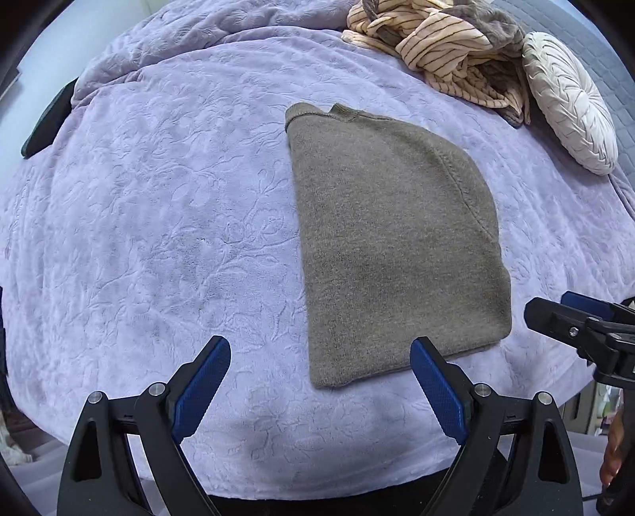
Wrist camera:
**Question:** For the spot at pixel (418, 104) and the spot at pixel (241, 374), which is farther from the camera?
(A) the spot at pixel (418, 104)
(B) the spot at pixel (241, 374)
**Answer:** A

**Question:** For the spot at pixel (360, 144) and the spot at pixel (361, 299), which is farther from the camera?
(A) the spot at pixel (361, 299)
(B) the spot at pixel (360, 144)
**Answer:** B

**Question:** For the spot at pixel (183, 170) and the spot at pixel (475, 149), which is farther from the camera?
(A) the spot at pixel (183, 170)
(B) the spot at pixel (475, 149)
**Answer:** B

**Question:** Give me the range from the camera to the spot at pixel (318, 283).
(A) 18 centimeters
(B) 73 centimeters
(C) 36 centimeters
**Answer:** A

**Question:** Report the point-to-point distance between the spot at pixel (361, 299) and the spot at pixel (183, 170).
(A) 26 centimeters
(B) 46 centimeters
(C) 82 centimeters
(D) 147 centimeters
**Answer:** A

